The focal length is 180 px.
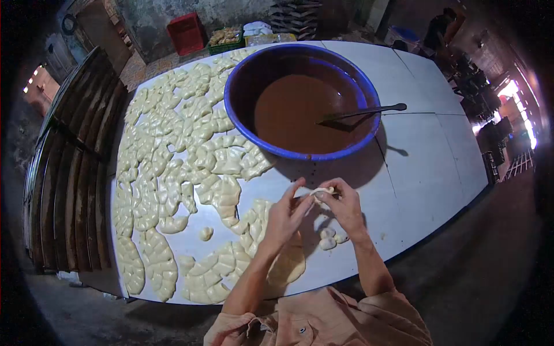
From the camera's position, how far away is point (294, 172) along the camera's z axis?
19.67 inches

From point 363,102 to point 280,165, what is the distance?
1.048 feet

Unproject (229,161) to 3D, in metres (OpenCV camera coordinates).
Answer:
(-0.138, -0.037, 0.500)

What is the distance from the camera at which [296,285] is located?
1.328ft

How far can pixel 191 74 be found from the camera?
0.613 meters

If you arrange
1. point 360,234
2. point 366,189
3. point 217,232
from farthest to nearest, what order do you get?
point 366,189
point 217,232
point 360,234

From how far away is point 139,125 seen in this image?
1.812 feet

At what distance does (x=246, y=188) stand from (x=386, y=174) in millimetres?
450

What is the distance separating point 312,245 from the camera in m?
0.445

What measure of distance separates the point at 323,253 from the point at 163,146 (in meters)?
0.613

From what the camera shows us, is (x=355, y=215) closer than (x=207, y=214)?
Yes

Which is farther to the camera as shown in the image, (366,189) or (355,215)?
(366,189)

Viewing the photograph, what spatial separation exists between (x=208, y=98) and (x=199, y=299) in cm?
66.8

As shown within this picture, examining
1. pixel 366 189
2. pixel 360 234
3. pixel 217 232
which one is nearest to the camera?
pixel 360 234

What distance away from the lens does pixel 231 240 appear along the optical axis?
43.8 centimetres

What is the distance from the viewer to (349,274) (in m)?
0.414

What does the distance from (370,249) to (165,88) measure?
0.912 metres

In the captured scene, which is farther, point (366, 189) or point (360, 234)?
point (366, 189)

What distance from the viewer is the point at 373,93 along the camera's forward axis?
425 mm

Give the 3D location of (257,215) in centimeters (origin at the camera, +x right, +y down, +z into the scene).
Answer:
(-5.3, 11.0, 46.0)

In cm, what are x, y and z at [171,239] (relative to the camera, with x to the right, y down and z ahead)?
(-31.2, 19.3, 43.0)

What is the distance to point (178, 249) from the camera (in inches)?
16.63

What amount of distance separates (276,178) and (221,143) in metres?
0.203
